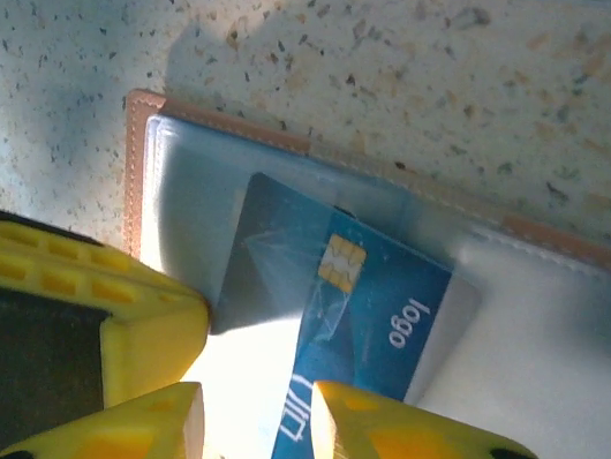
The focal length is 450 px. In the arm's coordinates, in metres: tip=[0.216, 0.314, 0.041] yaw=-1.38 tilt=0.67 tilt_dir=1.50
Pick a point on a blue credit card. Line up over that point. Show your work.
Blue credit card: at (363, 313)
Going straight down, the gripper lands at: (318, 351)
Offset right in the image: about 0.011 m
Offset up in the image: about 0.014 m
Image right, in the arm's axes = (cos(yaw), sin(yaw)) = (cos(-1.38), sin(-1.38)) = (0.190, -0.982)
Image up, in the arm's axes = (-sin(yaw), cos(yaw)) = (0.982, 0.190)
Move = offset right * image right + offset up * image up = 0.011 * (0.190, -0.982) + 0.014 * (0.982, 0.190) = (0.016, -0.008) m
Target = tip + move = (0.216, 0.314) + (0.016, -0.008) = (0.232, 0.306) m
Distance to move = sqrt(0.016^2 + (-0.008)^2) = 0.018 m
Already lined up (within 0.02 m)? 0.018 < 0.02, so yes
